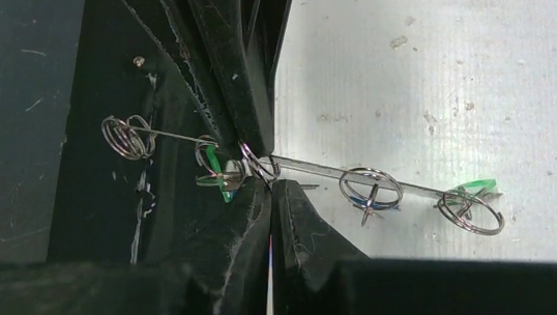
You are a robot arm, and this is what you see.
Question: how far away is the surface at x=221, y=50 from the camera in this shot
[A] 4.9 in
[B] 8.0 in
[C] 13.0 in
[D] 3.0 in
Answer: A

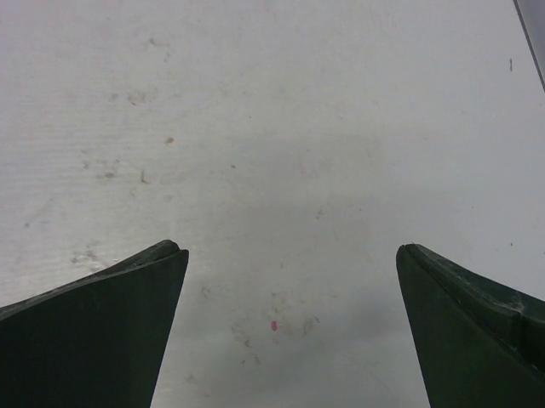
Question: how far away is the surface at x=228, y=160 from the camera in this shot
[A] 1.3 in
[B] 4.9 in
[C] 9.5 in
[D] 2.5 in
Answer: C

